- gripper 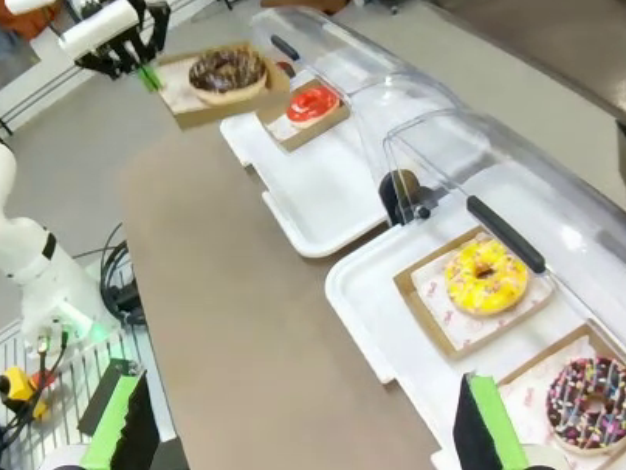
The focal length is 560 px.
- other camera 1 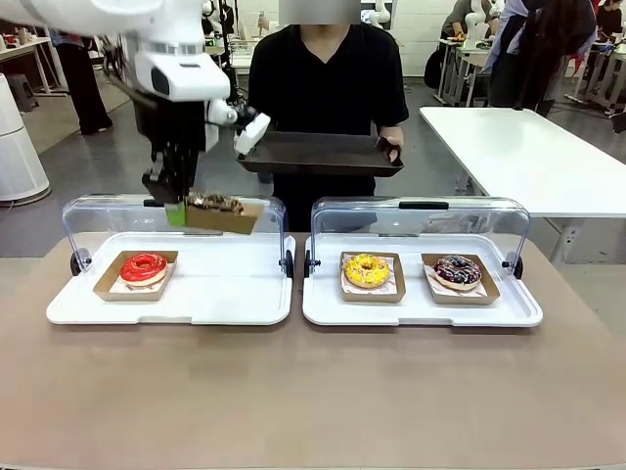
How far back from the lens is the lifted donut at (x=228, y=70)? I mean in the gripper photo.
63.3 cm.
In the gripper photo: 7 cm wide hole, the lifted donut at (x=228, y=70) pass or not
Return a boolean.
False
